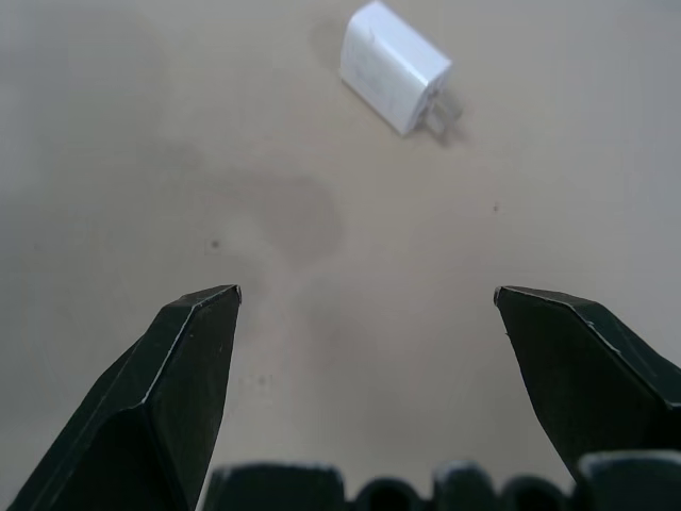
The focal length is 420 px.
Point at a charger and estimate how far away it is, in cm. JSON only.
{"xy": [394, 66], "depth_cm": 18.5}
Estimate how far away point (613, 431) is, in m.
0.065
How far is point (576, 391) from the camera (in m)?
0.072
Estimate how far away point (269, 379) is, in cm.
15.5
